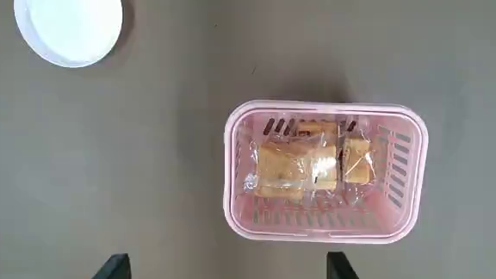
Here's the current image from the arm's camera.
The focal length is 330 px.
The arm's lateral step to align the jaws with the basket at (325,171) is 4.8 inches right.
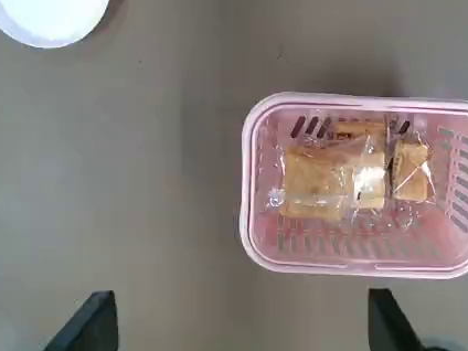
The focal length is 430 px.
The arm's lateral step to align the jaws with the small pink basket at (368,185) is 4.8 inches right.
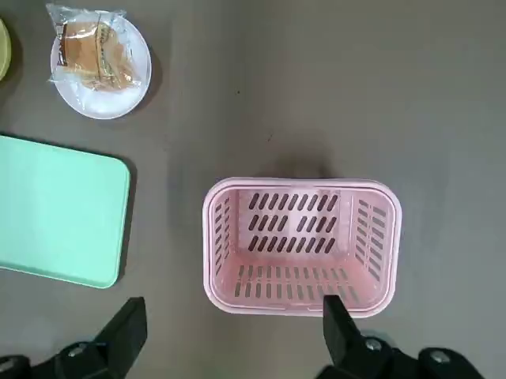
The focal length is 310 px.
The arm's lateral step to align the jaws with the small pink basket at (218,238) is 1.9 inches left.
